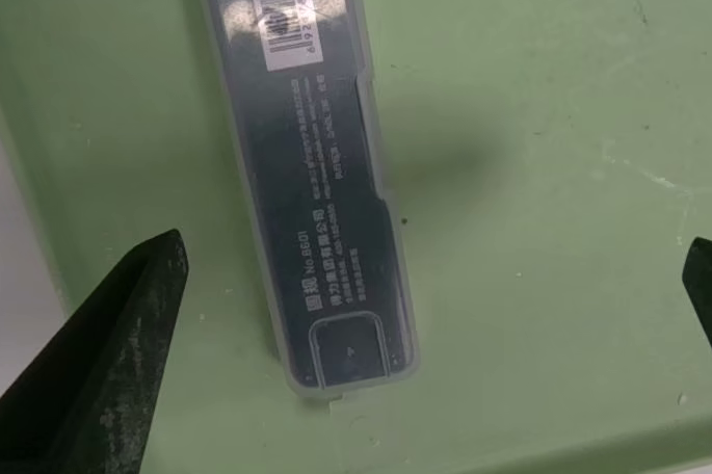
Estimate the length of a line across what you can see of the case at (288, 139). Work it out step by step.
Physical span ≈ 3.2 cm
Endpoints: (238, 149), (374, 124)
Apparent span = √((374 − 238)² + (149 − 124)²) = 138 px
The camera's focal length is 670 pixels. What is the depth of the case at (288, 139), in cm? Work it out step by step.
Depth = focal length × physical span ÷ apparent span = 670 × 3.2 ÷ 138 = 15.5 cm
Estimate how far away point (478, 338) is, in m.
0.189
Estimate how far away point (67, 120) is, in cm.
16.6
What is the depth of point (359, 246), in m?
0.165
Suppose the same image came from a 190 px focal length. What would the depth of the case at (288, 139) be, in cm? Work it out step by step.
Depth = focal length × physical span ÷ apparent span = 190 × 3.2 ÷ 138 = 4.4 cm
